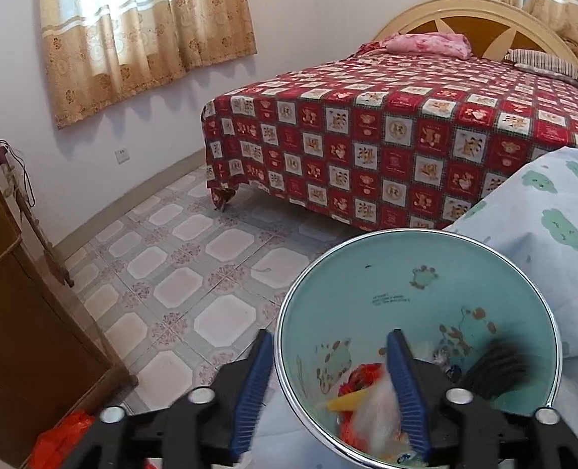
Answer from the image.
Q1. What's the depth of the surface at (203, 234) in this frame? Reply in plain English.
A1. From the viewpoint of this photo, the surface at (203, 234) is 1.46 m away.

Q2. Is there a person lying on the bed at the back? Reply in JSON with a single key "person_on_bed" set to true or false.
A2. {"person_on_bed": false}

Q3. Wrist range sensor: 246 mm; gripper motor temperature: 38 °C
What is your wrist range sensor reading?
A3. My wrist range sensor reads 246 mm.

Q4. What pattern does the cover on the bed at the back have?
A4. It has a red and white checked pattern with little bear-like pictures in the squares.

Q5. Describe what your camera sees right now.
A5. I see a room with a patterned tile floor, white walls and a bed in the background with a curved wooden headboard. In front of me is a round, pale green container with several items inside, and my gripper's dark fingers are at the bottom of the view. There is also a curtain at the upper left and some brown furniture along the left edge.

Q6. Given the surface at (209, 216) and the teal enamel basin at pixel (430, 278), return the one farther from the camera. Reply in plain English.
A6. Comparing how far the surface at (209, 216) and the teal enamel basin at pixel (430, 278) are from the camera, the farther is the surface at (209, 216).

